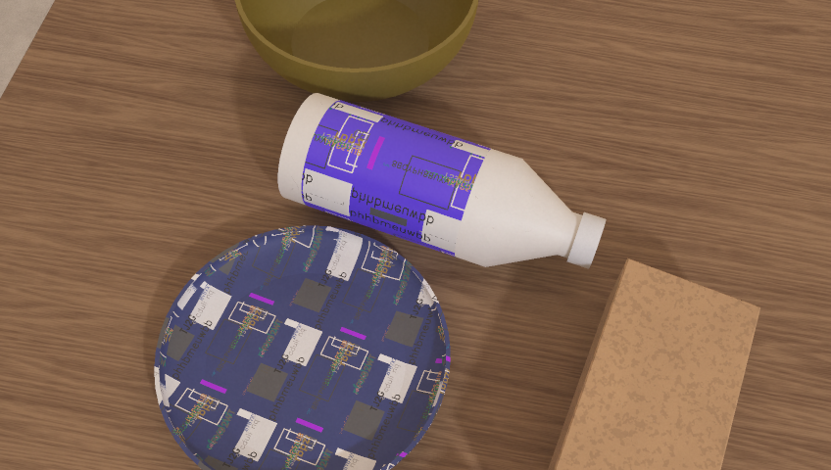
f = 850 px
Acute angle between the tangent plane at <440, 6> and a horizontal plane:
49 deg
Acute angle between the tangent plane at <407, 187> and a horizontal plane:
38 deg
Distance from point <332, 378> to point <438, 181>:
12.4 centimetres
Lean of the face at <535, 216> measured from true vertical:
53 deg
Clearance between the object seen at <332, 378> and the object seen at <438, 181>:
0.5 centimetres
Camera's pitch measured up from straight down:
31 deg
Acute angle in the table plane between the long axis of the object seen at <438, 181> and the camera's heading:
71 deg
